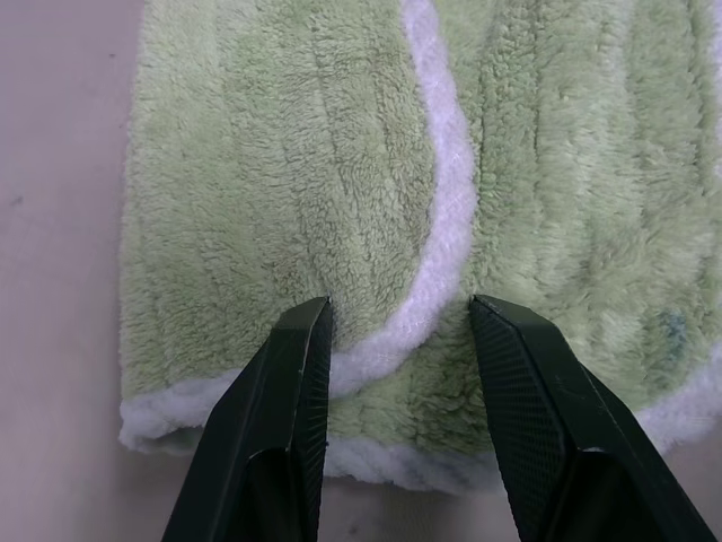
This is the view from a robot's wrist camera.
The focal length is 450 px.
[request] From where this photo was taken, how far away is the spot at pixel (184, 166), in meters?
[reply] Roughly 0.115 m
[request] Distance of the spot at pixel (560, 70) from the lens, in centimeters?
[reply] Roughly 9.9 cm
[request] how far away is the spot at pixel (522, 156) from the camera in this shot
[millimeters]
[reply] Roughly 101 mm
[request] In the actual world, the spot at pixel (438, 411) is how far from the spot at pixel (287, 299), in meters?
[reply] Roughly 0.042 m
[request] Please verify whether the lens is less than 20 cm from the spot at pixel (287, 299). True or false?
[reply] True
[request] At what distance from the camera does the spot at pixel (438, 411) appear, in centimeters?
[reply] Roughly 9.4 cm
